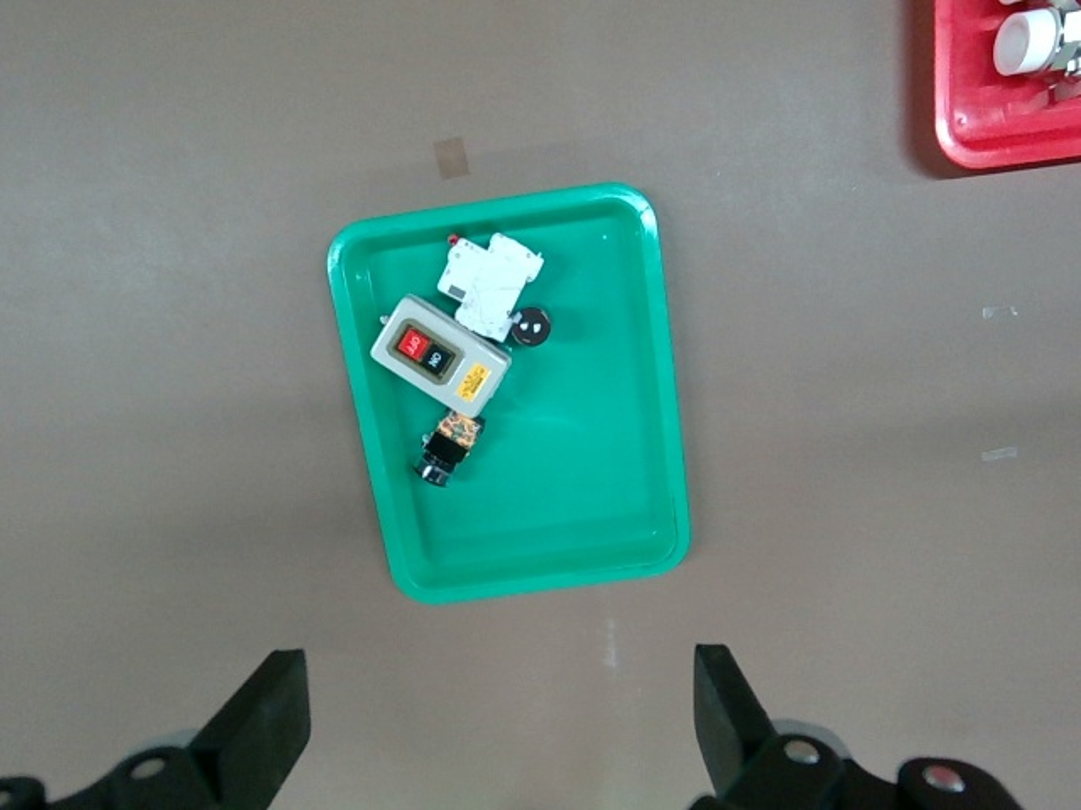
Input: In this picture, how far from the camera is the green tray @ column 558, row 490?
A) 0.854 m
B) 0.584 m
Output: B)
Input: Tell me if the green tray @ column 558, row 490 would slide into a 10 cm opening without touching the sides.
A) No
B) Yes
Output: A)
